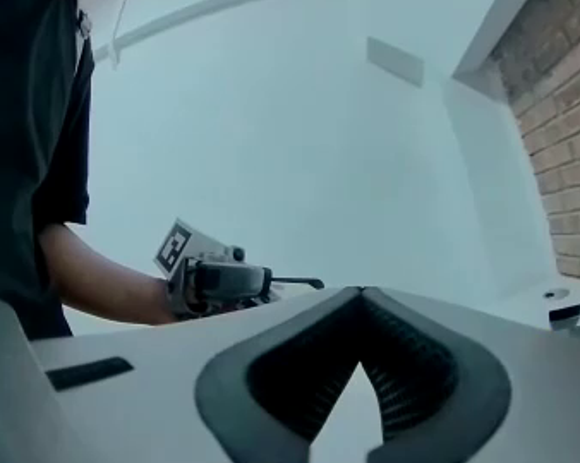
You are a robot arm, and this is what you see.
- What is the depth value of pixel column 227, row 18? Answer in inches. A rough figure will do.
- 38 in or so.
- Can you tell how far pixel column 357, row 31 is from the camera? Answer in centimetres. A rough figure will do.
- Its depth is about 80 cm.
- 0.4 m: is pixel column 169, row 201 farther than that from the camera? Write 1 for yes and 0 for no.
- 1
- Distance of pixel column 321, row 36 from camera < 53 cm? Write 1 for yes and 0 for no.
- 0
